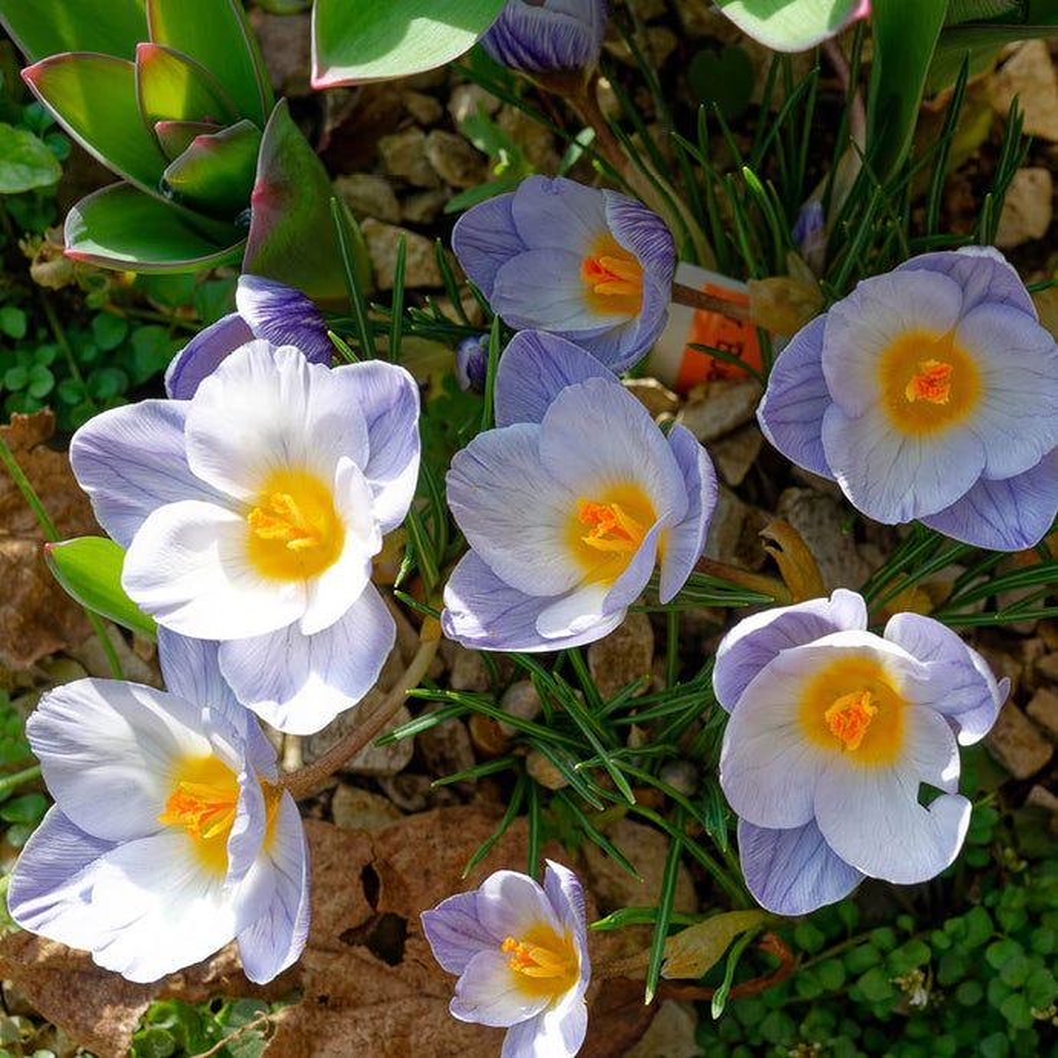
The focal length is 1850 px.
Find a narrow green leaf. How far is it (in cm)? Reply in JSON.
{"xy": [144, 233], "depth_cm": 31.6}
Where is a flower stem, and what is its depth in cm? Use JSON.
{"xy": [365, 726], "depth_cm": 29.6}
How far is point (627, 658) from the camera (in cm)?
34.5
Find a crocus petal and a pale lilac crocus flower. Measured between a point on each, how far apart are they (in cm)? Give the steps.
Crocus petal: pixel (285, 903), depth ~ 27.2 cm
Pale lilac crocus flower: pixel (264, 520), depth ~ 27.6 cm
Offset across the image ~ 5.7 cm
Depth offset = 27.6 - 27.2 = 0.4 cm
Distance = sqrt(offset across the image**2 + depth offset**2) = sqrt(5.7**2 + 0.4**2) = 5.7 cm
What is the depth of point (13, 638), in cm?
34.9
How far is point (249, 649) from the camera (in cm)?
27.2
